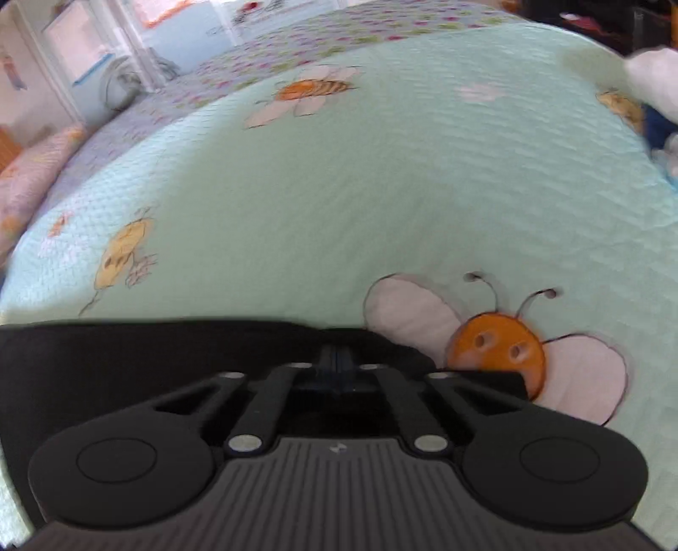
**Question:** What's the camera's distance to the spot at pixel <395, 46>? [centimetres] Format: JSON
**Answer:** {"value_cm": 43.4}

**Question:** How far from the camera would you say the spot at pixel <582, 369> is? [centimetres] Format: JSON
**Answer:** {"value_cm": 12.0}

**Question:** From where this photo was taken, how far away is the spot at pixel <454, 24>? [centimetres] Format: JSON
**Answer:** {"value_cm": 47.1}

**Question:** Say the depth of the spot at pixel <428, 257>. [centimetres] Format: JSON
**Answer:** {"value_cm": 18.6}

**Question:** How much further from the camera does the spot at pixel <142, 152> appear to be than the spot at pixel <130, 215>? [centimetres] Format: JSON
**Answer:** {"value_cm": 16.1}

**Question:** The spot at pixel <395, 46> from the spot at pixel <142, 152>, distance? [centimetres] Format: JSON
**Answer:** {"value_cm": 52.4}

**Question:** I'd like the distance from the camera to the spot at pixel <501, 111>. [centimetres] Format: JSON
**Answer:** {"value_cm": 24.8}

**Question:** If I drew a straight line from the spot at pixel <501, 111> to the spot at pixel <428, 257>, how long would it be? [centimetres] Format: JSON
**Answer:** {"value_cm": 19.1}

